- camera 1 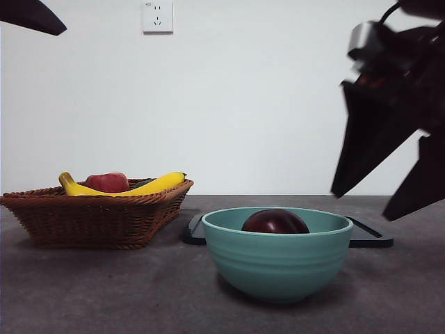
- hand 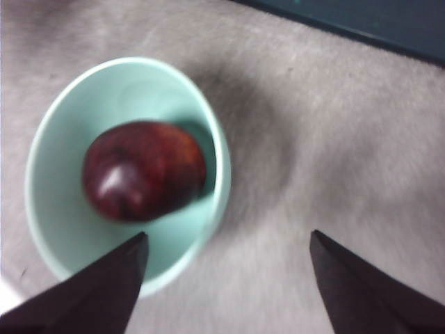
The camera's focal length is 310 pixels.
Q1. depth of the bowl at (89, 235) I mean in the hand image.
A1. About 0.182 meters from the camera.

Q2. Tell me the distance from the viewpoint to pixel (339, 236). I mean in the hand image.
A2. It's about 0.171 meters away.

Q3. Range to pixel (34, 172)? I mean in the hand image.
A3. Approximately 0.170 meters.

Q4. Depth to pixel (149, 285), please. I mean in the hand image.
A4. It's roughly 0.143 meters from the lens.

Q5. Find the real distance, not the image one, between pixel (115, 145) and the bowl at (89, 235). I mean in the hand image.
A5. Roughly 0.062 meters.

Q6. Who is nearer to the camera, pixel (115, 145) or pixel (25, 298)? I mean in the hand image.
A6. Pixel (115, 145), by the look of it.

